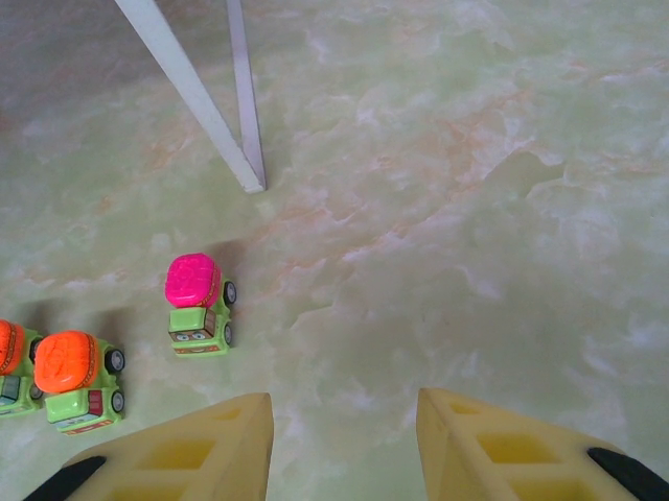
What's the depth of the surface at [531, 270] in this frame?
8.7 in
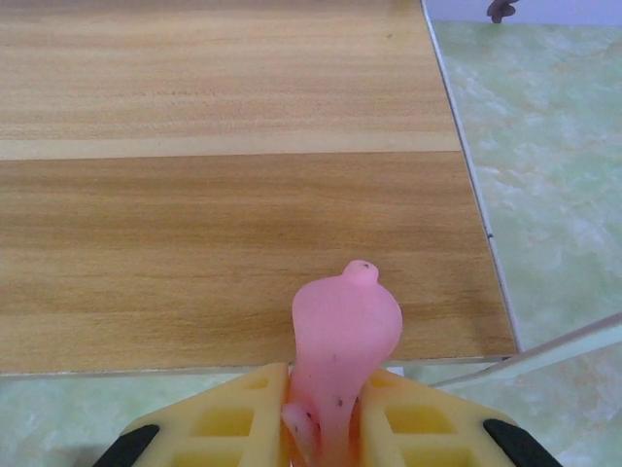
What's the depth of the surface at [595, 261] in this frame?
12.0 in
